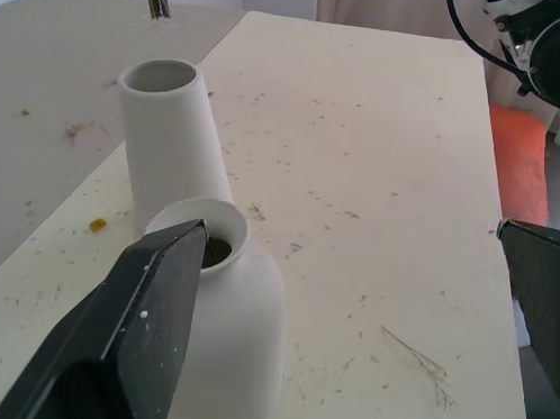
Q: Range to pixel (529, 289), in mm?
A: Roughly 88 mm
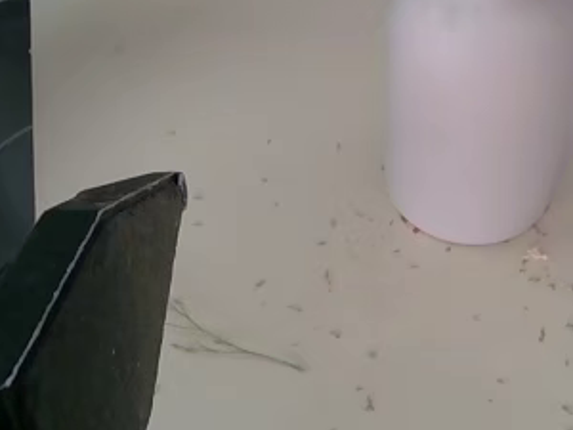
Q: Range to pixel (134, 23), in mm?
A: Roughly 433 mm
